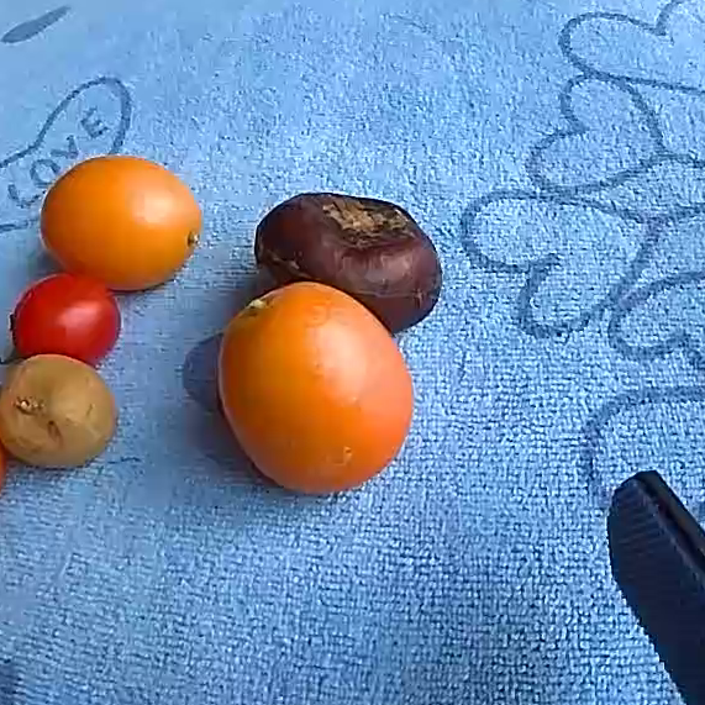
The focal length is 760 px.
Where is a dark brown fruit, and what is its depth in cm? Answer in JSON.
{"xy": [350, 257], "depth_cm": 16.5}
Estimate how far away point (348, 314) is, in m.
0.143
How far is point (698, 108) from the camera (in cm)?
20.9
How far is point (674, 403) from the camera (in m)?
0.148
